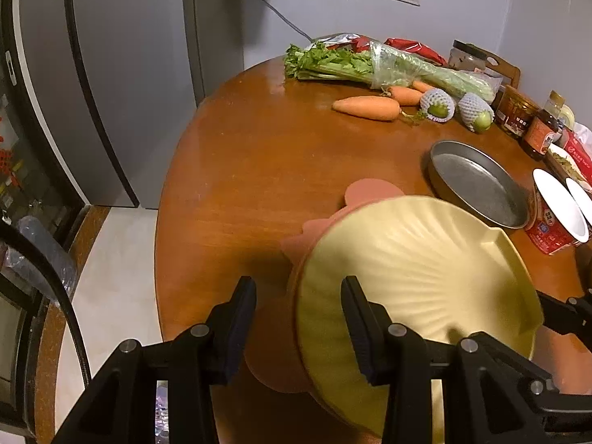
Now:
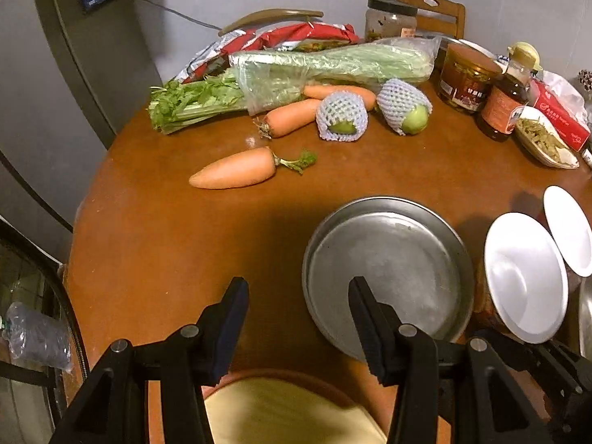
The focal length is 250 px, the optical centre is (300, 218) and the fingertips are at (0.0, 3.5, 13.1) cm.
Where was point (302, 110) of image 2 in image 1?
[411, 93]
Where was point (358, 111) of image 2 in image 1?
[450, 102]
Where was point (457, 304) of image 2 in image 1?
[517, 220]
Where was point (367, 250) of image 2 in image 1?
[461, 173]
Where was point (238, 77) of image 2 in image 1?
[373, 57]
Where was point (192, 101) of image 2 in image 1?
[335, 61]
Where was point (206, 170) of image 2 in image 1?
[350, 99]
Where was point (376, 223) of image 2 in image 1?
[464, 163]
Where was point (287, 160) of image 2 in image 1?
[406, 113]
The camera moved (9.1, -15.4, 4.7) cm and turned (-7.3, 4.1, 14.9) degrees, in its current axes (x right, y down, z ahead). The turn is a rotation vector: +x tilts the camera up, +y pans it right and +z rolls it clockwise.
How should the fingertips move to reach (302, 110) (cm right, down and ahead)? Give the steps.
Match in image 1: (411, 93)
Lens distortion: too large to triangulate
Estimated depth ≈ 26.6 cm
Right of the camera ≈ 0.2 cm
Down from the camera ≈ -12.3 cm
Offset = (right, down, depth) - fingertips = (0.2, -12.3, 26.6) - (0.0, 3.5, 13.1) = (0.2, -15.8, 13.5) cm
Between the fingers? no
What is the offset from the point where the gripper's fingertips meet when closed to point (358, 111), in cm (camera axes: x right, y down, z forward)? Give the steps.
Match in image 1: (450, 102)
Lens distortion: too large to triangulate
Estimated depth ≈ 24.3 cm
Right of the camera ≈ 6.1 cm
Down from the camera ≈ -11.4 cm
Offset = (right, down, depth) - fingertips = (6.1, -11.4, 24.3) - (0.0, 3.5, 13.1) = (6.1, -14.9, 11.2) cm
Between the fingers? no
